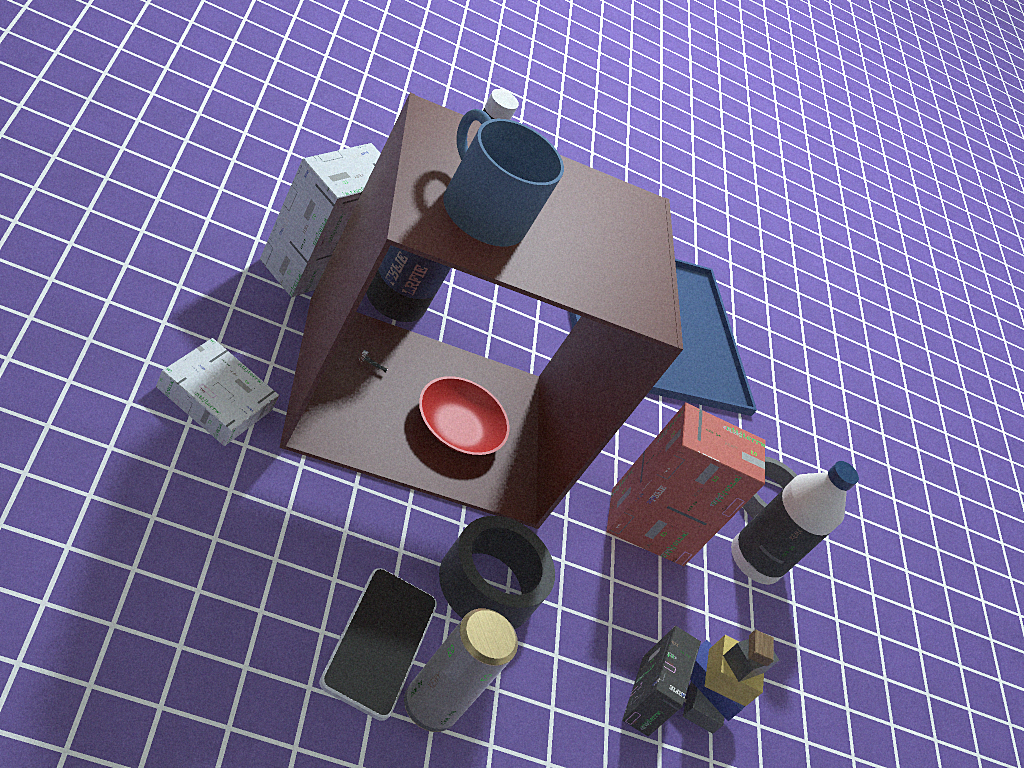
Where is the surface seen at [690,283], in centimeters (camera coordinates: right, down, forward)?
(24.8, -14.0, 174.2)

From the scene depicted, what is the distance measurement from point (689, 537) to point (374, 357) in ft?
1.296

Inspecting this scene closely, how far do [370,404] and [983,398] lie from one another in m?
1.031

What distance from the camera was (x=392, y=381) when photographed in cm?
136.6

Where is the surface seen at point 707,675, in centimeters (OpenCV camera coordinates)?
(19.3, 28.7, 123.5)

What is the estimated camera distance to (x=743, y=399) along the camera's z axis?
1626 millimetres

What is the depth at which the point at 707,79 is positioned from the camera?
2.170 metres

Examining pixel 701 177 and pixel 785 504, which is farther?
pixel 701 177

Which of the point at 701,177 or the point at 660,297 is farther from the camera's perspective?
the point at 701,177

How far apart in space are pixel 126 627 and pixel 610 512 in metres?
0.548

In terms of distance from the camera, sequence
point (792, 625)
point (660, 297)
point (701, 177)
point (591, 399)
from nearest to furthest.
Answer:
point (660, 297) < point (591, 399) < point (792, 625) < point (701, 177)

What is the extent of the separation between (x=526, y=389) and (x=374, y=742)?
1.625 feet

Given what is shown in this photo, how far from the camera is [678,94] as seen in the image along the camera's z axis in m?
2.088

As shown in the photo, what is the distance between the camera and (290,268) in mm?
1372

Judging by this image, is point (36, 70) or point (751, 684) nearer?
point (751, 684)

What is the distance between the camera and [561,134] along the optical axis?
6.066ft

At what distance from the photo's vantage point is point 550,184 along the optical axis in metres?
1.071

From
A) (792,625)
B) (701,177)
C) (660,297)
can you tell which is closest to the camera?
(660,297)

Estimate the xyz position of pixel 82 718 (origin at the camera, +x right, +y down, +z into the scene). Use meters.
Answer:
(-0.339, 0.264, 0.989)

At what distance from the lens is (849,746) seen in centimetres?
132.5

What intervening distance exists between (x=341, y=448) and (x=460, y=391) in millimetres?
170

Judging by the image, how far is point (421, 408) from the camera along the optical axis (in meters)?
1.327

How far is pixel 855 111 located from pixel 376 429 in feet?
4.658
